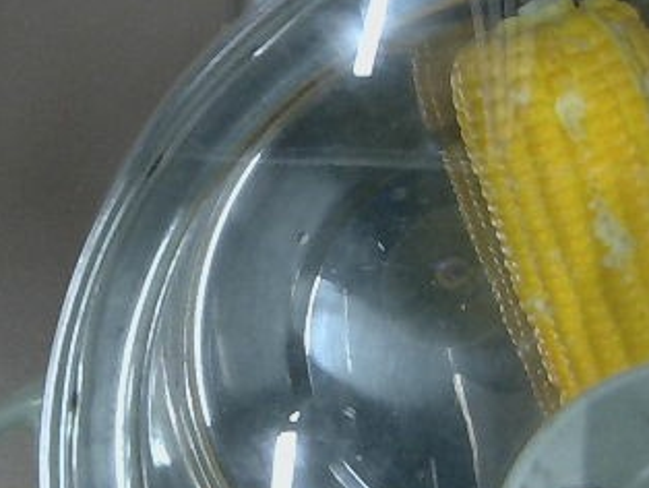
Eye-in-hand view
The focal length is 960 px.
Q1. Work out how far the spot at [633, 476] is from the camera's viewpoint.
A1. Approximately 15.8 centimeters.

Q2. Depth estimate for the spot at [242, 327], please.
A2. It's 28.8 centimeters away.

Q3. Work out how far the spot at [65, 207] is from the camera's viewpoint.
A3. The camera is 31.9 centimeters from the spot at [65, 207].

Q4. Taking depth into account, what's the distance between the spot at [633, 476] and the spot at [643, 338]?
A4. Somewhere around 8.5 centimeters.

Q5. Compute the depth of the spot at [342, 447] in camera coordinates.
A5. Close to 30.1 centimeters.

